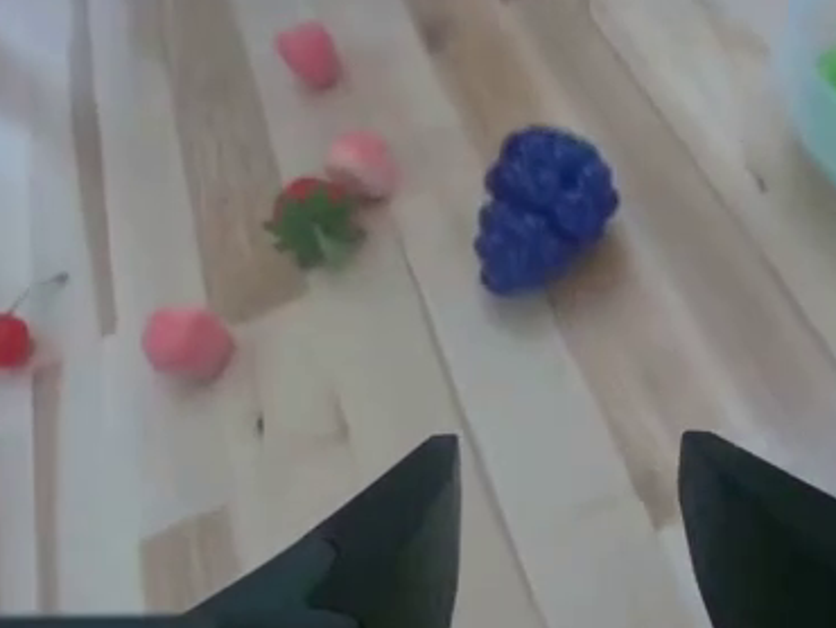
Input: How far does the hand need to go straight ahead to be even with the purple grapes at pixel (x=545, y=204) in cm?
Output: Around 15.6 centimetres
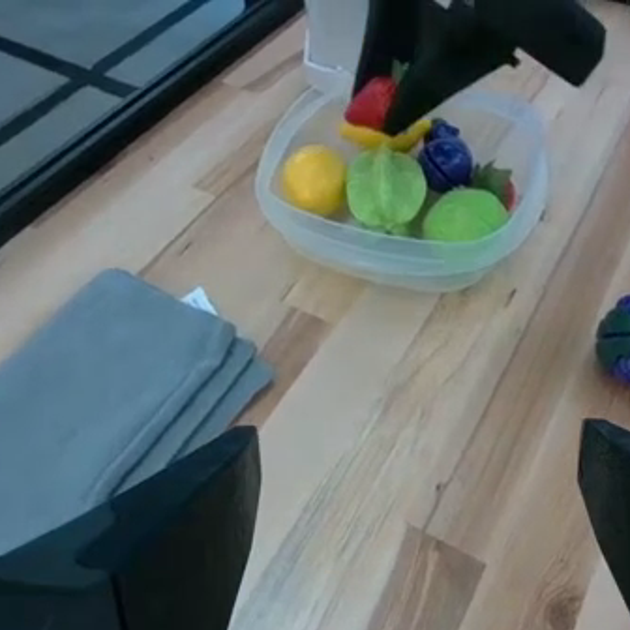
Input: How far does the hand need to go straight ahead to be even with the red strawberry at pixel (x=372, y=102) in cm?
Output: Around 28.6 centimetres
